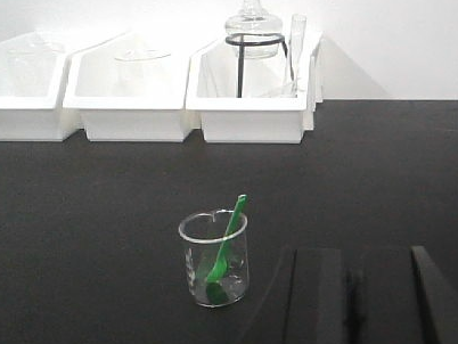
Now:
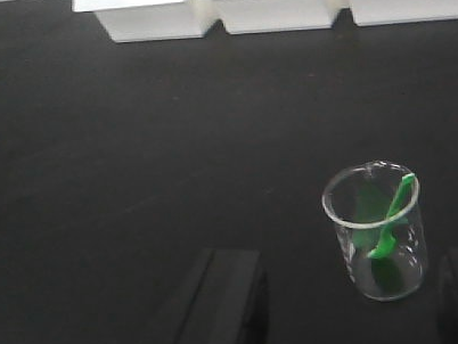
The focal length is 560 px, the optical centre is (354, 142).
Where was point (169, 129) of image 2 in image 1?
[28, 206]
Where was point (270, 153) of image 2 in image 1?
[125, 224]
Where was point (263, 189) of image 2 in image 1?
[118, 247]
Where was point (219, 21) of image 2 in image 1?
[81, 129]
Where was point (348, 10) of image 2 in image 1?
[198, 130]
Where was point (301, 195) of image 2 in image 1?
[151, 250]
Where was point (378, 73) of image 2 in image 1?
[221, 174]
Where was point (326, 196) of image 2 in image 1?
[182, 225]
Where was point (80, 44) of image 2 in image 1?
out of view
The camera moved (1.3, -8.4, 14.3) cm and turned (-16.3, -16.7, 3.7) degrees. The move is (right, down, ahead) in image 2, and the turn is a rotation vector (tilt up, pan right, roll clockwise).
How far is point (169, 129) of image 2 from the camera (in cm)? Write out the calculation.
In image 1: (28, 206)
Lens distortion: small
Corrected for the turn = (28, 206) rotated by (16.3, 16.7, -3.7) degrees = (219, 60)
Shift in y = 60 − 129 = -69 px
Pixels from centre = 60 − 142 = -82 px
Depth = (focal length × move down − pixels from centre × move ahead) / shift = (560 × (-8.4) − (-82) × 14.3) / (-69) = (-4704 − (-1172.6)) / (-69) = -3531.4 / (-69) = 51.2 cm
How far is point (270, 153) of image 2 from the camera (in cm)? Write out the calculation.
In image 1: (125, 224)
Lens distortion: small
Corrected for the turn = (125, 224) rotated by (16.3, 16.7, -3.7) degrees = (301, 71)
Shift in y = 71 − 153 = -82 px
Pixels from centre = 71 − 142 = -71 px
Depth = (focal length × move down − pixels from centre × move ahead) / shift = (560 × (-8.4) − (-71) × 14.3) / (-82) = (-4704 − (-1015.3)) / (-82) = -3688.7 / (-82) = 45.0 cm
